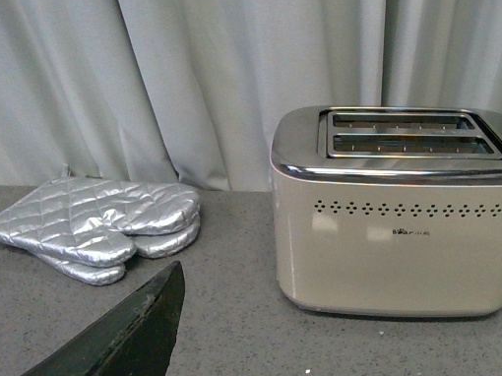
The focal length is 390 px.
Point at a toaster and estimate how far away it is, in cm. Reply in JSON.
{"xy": [408, 208], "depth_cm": 32.5}
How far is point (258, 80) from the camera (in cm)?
53.3
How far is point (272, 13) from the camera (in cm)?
47.2
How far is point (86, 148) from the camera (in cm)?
62.2
